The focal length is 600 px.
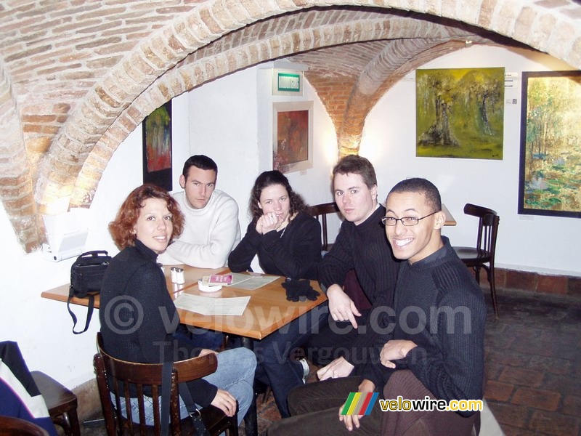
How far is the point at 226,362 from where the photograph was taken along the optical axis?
325cm

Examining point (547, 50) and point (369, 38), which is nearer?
point (547, 50)

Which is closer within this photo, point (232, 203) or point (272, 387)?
point (272, 387)

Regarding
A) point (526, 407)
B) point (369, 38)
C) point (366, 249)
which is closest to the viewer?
point (366, 249)

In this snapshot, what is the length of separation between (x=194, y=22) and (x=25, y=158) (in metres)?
1.39

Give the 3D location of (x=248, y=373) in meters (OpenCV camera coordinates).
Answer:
(-0.24, 0.86, 3.31)

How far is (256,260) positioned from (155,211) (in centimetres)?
313

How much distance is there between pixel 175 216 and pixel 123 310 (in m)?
0.75

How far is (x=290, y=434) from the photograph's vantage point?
273 cm

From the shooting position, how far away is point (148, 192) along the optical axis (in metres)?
3.28

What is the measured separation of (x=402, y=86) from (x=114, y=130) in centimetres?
439

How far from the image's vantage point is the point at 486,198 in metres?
7.29

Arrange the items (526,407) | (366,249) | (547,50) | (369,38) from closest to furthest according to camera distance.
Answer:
(547,50)
(366,249)
(526,407)
(369,38)

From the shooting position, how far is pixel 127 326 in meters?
2.85

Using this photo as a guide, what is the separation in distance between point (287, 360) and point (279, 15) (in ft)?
7.98

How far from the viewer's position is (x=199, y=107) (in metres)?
5.95

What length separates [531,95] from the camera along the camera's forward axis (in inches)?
270

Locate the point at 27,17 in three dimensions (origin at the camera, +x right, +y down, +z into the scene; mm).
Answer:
(-1575, -1200, 3584)

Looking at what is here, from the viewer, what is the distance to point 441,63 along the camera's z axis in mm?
7301

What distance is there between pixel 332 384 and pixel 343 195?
1091 mm

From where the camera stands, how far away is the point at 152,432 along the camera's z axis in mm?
2945

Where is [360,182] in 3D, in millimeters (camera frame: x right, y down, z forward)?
(406, -208, 3461)
